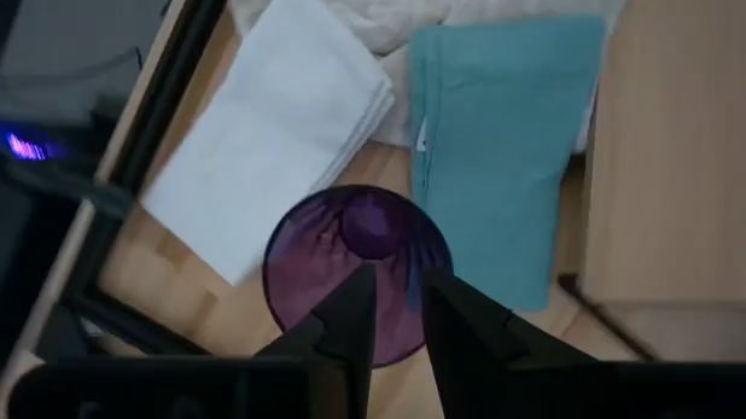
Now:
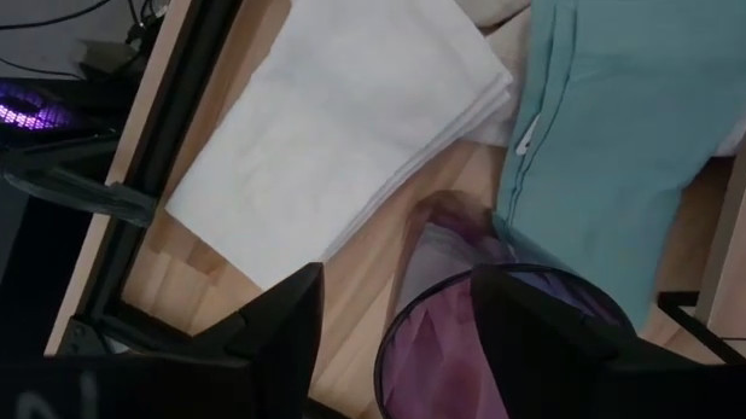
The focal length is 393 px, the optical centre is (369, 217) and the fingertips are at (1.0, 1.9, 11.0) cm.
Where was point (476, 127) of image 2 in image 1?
[378, 127]
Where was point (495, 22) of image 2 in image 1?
[387, 49]
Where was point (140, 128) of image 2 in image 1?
[124, 136]
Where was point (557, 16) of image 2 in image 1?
[427, 41]
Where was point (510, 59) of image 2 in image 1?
[398, 75]
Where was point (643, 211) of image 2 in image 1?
[530, 199]
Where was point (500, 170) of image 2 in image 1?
[410, 167]
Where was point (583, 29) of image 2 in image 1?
[446, 49]
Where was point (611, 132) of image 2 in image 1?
[487, 131]
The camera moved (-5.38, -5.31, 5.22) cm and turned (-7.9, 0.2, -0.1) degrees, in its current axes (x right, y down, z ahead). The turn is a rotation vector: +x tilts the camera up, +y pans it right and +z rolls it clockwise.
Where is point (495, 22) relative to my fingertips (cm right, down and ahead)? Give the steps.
Same point in image 1: (387, 49)
Lens distortion: small
Corrected for the turn = (387, 49) rotated by (7.9, -0.2, 0.1) degrees = (387, -19)
Disparity in x = 387 - 495 = -108 px
Pixels from centre = 387 - 369 = 18 px
Depth = (focal length * move right - pixels from centre * move ahead) / disparity = (393 * (-5.38) - 18 * 5.22) / (-108) = (-2114.34 - 93.96) / (-108) = -2208.3 / (-108) = 20.4 cm
Right of the camera ~ 6.6 cm
Down from the camera ~ -10.3 cm
From the fingertips = (right, down, depth) - fingertips = (6.6, -10.3, 20.4) - (1.0, 1.9, 11.0) = (5.6, -12.2, 9.4) cm
Between the fingers? no
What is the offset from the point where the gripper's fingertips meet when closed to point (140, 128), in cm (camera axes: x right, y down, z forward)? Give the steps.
Same point in image 1: (124, 136)
Lens distortion: small
Corrected for the turn = (124, 136) rotated by (7.9, -0.2, 0.1) degrees = (113, 77)
Disparity in y = 77 - 128 = -51 px
Pixels from centre = 77 - 217 = -140 px
Depth = (focal length * move down - pixels from centre * move ahead) / disparity = (393 * (-5.31) - (-140) * 5.22) / (-51) = (-2086.83 - (-730.8)) / (-51) = -1356.03 / (-51) = 26.6 cm
Right of the camera ~ -15.7 cm
Down from the camera ~ -6.1 cm
From the fingertips = (right, down, depth) - fingertips = (-15.7, -6.1, 26.6) - (1.0, 1.9, 11.0) = (-16.7, -8.0, 15.6) cm
Between the fingers? no
